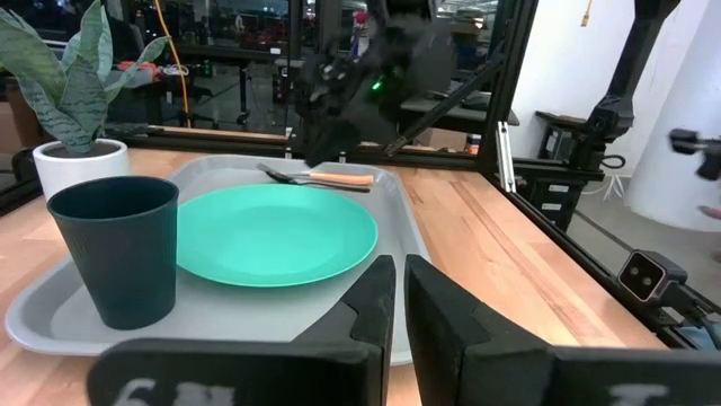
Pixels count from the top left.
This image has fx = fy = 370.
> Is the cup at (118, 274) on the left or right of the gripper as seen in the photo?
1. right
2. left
2. left
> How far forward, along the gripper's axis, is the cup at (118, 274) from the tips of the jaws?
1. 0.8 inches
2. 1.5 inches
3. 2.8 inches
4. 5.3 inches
4. 5.3 inches
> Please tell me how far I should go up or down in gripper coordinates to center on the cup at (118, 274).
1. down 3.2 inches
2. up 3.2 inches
1. down 3.2 inches
